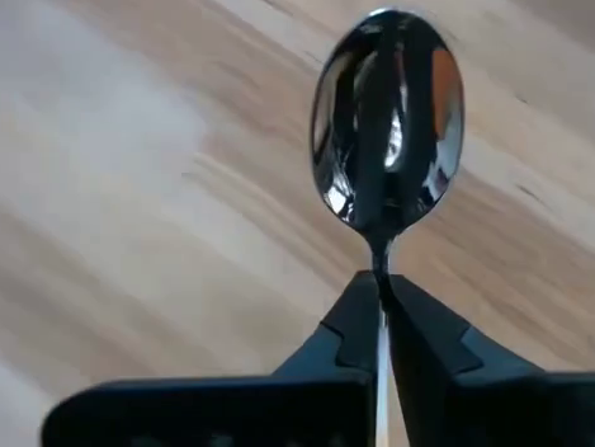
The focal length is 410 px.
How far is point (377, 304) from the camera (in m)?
0.08
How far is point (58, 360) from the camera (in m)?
0.16
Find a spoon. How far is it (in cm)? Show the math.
Location: (387, 104)
Endpoints: (311, 151), (457, 163)
Span in the image = sqrt((457 - 311)^2 + (163 - 151)^2) = 146 px
Real span ≈ 3.7 cm
Depth = focal length * real span / span in the image = 410 * 3.7 / 146 = 10.4 cm
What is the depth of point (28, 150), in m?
0.16
